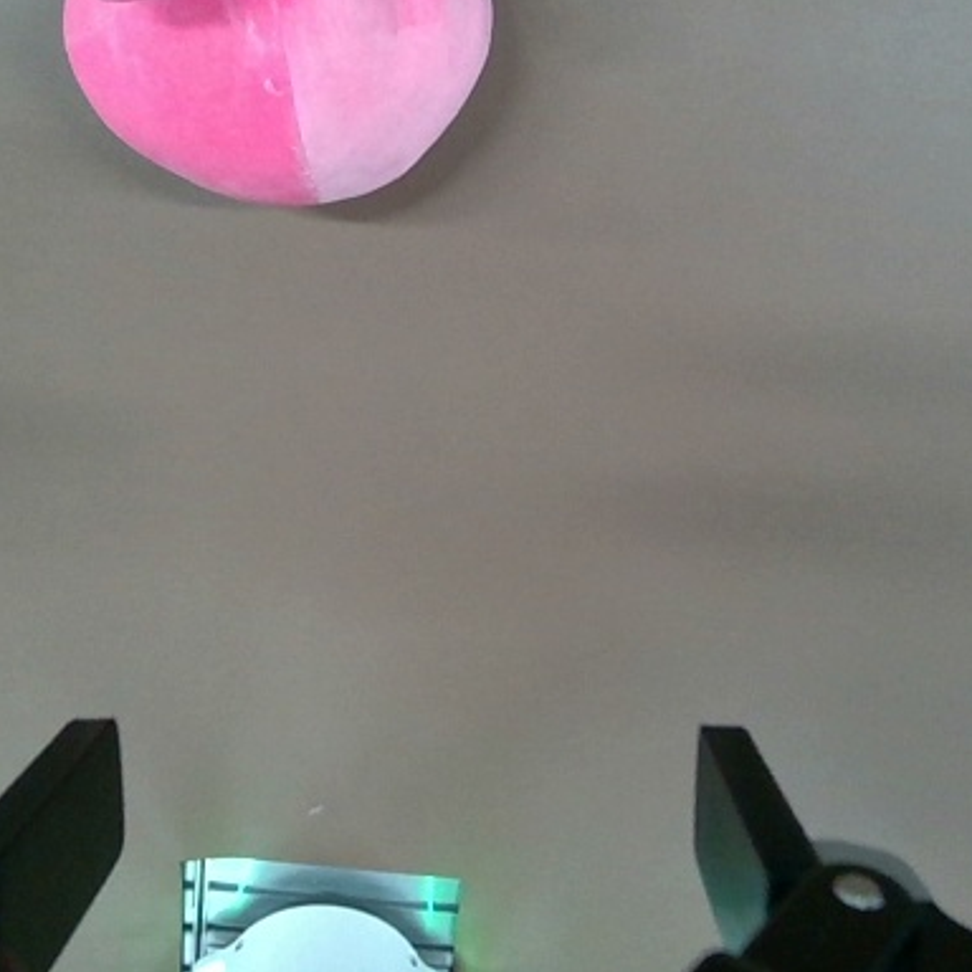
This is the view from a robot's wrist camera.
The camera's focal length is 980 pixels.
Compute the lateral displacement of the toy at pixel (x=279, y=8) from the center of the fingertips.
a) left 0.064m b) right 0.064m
a
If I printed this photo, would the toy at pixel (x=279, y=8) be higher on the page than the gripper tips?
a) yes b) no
a
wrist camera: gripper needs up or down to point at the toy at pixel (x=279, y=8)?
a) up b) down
a
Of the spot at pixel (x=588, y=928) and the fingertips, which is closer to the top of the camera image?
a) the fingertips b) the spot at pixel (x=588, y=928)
a
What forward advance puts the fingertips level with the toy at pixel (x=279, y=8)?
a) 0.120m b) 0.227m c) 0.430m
b
